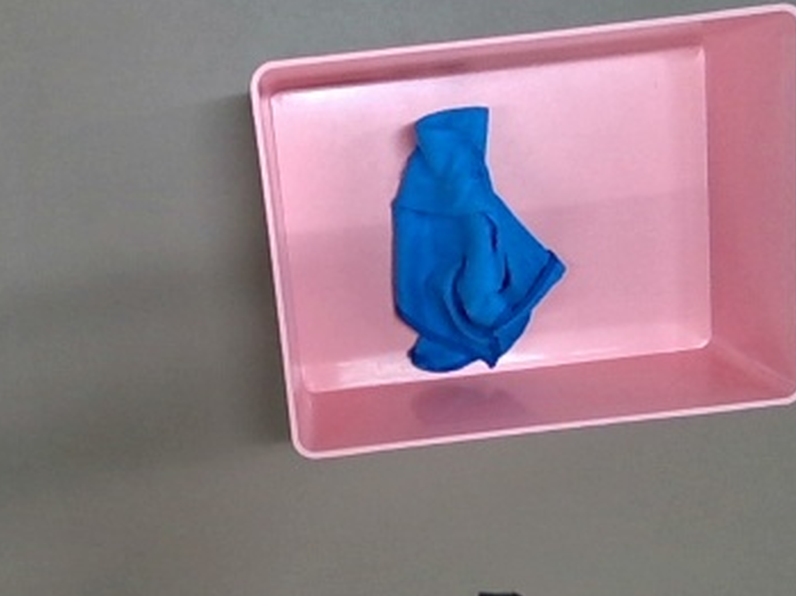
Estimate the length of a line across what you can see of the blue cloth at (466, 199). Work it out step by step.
Actual span ≈ 17.6 cm
Edge pixels: (454, 110), (490, 365)
Apparent span = sqrt((490 - 454)^2 + (365 - 110)^2) = 258 px
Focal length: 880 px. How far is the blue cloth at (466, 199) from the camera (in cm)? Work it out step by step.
Distance = focal length * actual span / apparent span = 880 * 17.6 / 258 = 60.0 cm
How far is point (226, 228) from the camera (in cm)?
61.9
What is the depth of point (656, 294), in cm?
63.2
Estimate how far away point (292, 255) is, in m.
0.626
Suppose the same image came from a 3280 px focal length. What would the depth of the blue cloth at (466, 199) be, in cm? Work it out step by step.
Distance = focal length * actual span / apparent span = 3280 * 17.6 / 258 = 223.8 cm
